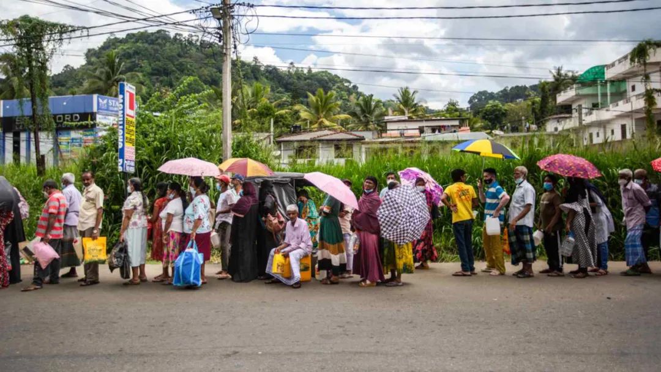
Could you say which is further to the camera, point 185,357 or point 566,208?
point 566,208

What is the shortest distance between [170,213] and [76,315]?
7.89 feet

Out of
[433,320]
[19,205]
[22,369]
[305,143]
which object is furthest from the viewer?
[305,143]

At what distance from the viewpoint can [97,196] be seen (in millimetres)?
9555

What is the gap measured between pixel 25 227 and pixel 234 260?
29.9 feet

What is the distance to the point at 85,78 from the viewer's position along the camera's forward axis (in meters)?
50.6

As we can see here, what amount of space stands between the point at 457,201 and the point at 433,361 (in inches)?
201

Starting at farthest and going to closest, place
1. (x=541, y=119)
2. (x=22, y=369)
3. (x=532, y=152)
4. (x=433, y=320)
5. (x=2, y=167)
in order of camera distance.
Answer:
(x=541, y=119)
(x=2, y=167)
(x=532, y=152)
(x=433, y=320)
(x=22, y=369)

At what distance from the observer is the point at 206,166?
31.7 ft

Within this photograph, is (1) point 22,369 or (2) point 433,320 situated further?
(2) point 433,320

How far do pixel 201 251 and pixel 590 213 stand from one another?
6.51m

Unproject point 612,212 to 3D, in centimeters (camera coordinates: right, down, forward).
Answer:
(658, 61, 1351)

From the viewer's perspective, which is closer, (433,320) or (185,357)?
(185,357)

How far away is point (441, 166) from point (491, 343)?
30.6 ft

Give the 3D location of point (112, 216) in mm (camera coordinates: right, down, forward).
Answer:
(-5762, 802, 15344)

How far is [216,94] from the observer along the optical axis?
1838 inches

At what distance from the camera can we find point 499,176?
14133mm

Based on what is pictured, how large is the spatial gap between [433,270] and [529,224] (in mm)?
2283

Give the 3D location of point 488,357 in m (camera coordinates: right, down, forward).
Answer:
(1.47, 1.60, 5.39)

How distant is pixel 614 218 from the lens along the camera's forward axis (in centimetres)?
1348

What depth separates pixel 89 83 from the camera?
158ft

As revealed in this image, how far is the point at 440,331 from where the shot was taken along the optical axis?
6.34 meters

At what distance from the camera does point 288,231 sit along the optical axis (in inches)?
374
